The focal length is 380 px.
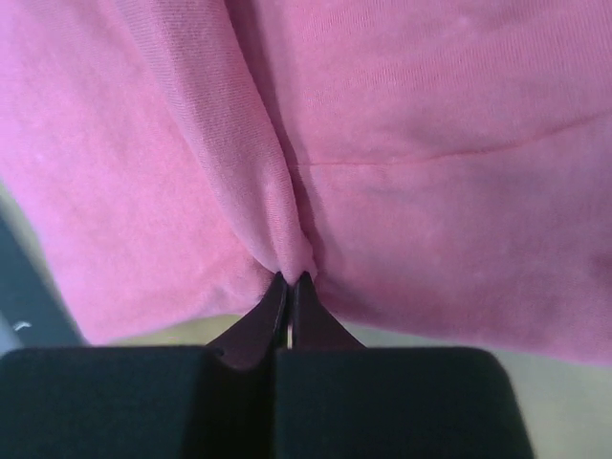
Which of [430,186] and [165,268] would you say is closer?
[430,186]

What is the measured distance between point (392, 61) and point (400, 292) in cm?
8.1

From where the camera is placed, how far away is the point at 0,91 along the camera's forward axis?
19.6 cm

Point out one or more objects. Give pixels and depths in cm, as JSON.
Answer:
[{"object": "t-shirt", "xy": [382, 144], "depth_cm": 12.4}]

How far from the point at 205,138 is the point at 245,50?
0.113 feet

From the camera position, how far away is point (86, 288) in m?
0.22

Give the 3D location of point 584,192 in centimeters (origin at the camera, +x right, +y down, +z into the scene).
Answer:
(7.7, -1.1, 10.4)

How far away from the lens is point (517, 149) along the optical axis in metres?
0.11

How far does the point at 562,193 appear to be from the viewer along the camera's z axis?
10.7cm

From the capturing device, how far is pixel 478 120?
0.11 meters

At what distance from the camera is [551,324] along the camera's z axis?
12.5 centimetres

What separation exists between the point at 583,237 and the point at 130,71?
17.9 cm

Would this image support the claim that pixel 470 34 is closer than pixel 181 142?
Yes

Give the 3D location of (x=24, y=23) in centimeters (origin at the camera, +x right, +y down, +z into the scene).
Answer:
(-12.3, -9.1, 16.3)

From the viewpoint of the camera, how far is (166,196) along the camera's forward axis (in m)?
0.18

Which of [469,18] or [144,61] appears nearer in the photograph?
[469,18]

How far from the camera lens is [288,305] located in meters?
0.12
